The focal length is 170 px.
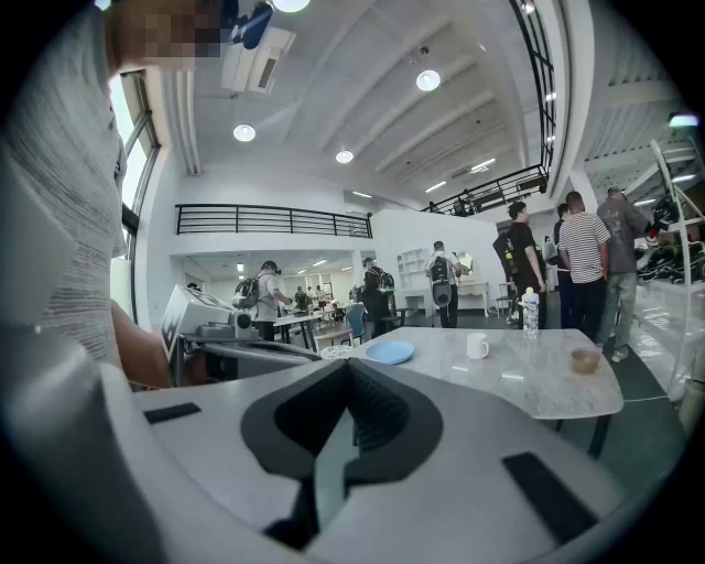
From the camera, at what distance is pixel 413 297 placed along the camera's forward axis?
463.4 centimetres

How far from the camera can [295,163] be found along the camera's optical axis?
189.64 inches

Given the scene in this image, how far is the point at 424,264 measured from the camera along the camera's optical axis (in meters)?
4.477

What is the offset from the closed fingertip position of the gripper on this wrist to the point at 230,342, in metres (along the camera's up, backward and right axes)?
(-0.015, -0.040, -0.119)

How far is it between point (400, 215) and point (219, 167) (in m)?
5.695

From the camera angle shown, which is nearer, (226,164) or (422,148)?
(226,164)

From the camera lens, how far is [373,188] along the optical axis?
6.741 m

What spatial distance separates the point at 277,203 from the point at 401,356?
507.4 cm

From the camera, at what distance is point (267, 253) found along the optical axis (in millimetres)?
4392

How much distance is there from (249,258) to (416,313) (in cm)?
525.3

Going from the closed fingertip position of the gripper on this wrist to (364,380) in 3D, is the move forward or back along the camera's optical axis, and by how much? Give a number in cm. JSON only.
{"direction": "back", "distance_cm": 1.9}

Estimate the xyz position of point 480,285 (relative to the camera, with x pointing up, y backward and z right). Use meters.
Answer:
(-0.184, -3.151, 2.921)

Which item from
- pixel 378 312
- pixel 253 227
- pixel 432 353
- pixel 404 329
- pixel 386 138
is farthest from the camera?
pixel 386 138

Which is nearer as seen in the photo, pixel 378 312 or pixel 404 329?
pixel 404 329

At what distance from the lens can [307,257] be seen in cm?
548.0

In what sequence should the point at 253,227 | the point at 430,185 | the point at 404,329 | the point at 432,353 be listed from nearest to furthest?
the point at 432,353, the point at 404,329, the point at 253,227, the point at 430,185

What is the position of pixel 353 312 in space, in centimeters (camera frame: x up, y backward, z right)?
(-52.7, -248.3, 4.2)

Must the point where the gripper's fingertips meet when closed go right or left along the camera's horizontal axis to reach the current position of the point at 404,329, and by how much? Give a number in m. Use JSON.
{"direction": "right", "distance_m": 0.410}

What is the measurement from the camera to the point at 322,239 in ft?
16.403

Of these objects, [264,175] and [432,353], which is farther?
[264,175]

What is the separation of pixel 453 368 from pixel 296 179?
6035mm

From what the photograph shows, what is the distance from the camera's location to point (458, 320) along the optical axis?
3.245 metres

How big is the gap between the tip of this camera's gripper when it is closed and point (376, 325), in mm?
1922

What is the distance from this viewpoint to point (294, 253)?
490.8 centimetres

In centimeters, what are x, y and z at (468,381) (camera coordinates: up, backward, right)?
(-35.2, -43.5, 40.0)

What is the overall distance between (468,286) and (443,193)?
643.4 centimetres

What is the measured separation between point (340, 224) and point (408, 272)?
2.774m
